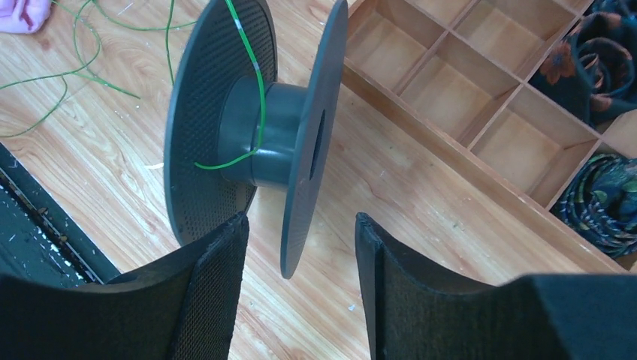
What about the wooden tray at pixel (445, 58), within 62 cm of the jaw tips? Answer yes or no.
yes
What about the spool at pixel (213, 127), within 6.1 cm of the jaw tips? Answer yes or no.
no
